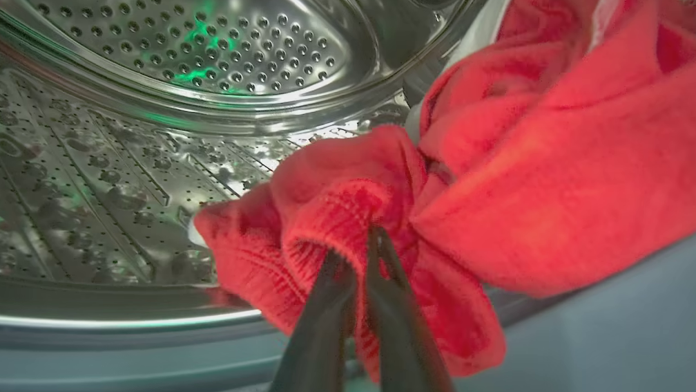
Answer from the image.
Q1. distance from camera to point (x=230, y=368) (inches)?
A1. The camera is separated from point (x=230, y=368) by 6 inches.

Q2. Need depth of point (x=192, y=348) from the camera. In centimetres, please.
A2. In this image, the depth of point (x=192, y=348) is roughly 15 centimetres.

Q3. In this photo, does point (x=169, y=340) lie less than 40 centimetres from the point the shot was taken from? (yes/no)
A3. Yes.

